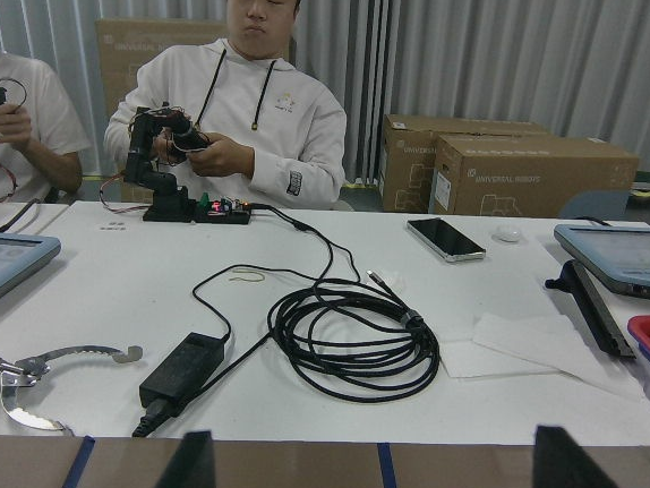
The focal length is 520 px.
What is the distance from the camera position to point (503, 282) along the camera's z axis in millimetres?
833

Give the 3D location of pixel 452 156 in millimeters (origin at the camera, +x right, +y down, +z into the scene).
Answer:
(606, -415, 2485)

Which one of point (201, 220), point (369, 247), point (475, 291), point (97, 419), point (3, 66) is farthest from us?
point (3, 66)

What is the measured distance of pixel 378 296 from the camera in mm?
782

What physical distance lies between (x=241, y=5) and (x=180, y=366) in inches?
36.41

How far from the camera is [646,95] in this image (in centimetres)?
313.3

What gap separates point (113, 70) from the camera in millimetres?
2508

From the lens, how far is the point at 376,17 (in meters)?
2.825

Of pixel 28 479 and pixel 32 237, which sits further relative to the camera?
pixel 32 237

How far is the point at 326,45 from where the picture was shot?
2897mm

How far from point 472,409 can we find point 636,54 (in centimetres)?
323.9

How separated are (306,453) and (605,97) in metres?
3.376

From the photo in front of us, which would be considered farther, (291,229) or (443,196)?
(443,196)

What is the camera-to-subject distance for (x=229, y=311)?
0.729m

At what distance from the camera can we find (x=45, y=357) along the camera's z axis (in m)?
0.598

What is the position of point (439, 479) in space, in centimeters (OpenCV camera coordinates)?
(8.9, 18.2, 40.1)

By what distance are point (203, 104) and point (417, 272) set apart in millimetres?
747

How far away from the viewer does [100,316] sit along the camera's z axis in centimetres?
70.3

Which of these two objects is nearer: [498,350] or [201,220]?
[498,350]

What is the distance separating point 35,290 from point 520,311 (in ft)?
2.291

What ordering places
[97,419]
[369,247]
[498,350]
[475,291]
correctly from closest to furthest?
[97,419]
[498,350]
[475,291]
[369,247]

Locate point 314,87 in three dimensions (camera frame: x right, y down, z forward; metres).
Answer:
(-0.028, -0.410, 1.376)

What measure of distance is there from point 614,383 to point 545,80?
286.1 centimetres
